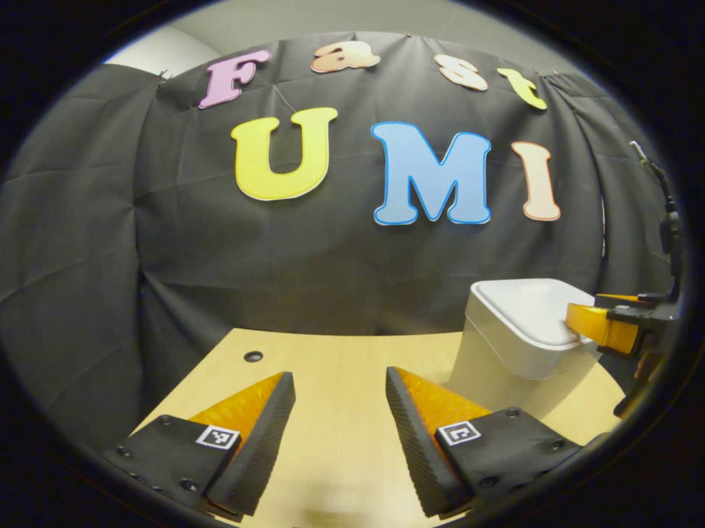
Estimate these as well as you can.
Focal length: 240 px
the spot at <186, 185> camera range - 0.617 metres
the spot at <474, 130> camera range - 0.551 metres
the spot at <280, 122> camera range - 0.574 metres
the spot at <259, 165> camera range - 0.602 metres
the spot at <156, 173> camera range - 0.604 metres
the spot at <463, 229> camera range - 0.623 metres
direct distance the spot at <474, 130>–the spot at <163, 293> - 1.306 metres
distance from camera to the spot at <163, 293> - 0.715 metres
